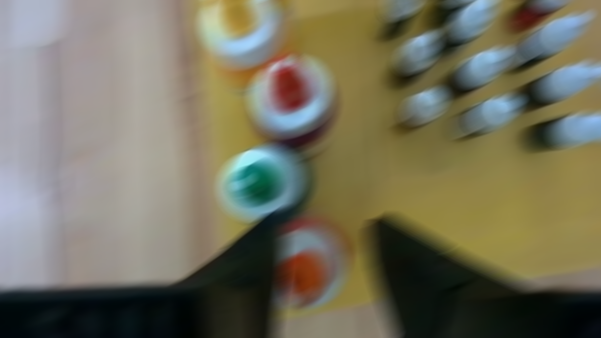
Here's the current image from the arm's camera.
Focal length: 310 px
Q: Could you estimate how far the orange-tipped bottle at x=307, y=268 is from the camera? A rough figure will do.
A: 11 cm
